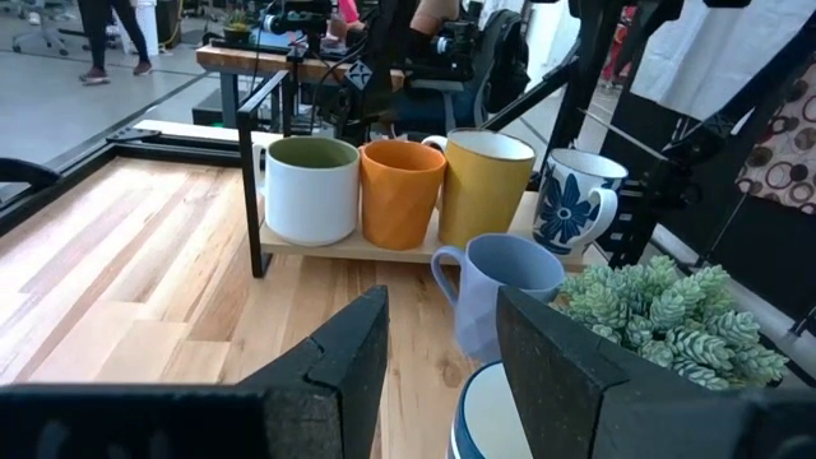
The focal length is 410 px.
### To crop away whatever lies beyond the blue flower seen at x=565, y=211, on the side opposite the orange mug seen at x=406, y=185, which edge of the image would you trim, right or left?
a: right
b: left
a

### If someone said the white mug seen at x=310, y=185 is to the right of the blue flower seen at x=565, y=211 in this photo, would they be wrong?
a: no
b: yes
b

